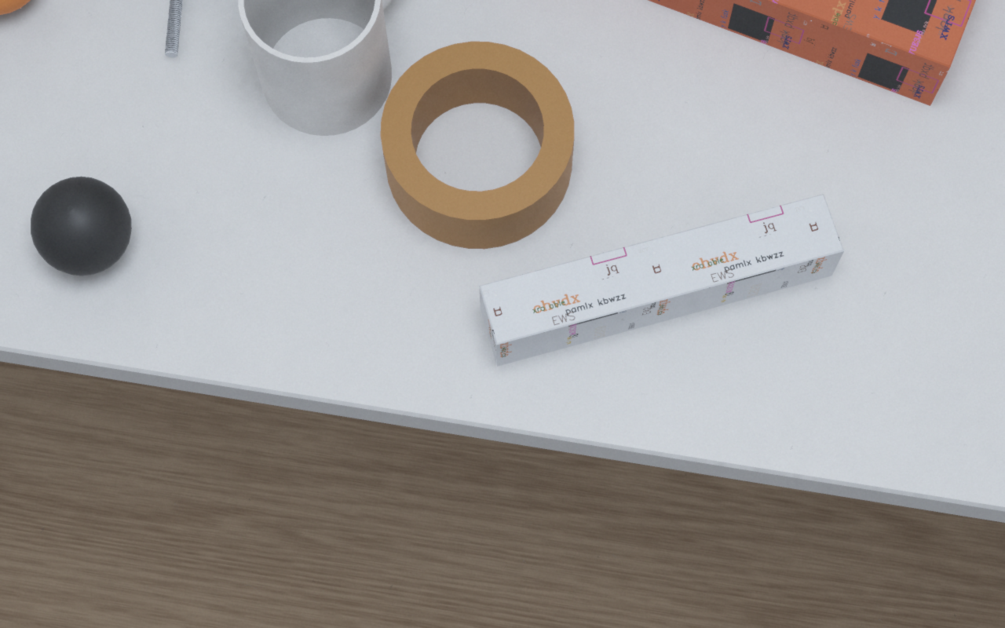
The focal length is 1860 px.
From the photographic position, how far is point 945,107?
1.118 meters

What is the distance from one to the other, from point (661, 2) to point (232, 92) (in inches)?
10.48

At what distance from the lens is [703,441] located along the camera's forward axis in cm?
105.5

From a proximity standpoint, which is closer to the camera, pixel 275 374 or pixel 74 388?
pixel 275 374

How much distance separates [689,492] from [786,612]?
5.64 inches

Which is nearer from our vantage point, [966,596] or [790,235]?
[790,235]

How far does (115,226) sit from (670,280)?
12.33 inches

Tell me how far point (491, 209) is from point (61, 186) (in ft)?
0.796

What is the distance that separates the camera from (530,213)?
1060mm

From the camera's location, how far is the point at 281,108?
3.597 feet

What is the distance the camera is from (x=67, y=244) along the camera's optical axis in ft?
3.416

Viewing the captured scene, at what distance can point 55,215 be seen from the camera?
40.96 inches

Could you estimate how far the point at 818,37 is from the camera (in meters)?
1.096

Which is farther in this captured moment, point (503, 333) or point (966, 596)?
point (966, 596)

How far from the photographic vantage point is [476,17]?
1138 millimetres

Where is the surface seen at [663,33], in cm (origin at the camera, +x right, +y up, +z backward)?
(9.8, 17.1, -113.4)

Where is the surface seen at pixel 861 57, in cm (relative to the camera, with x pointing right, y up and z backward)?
(21.2, 15.1, -109.8)
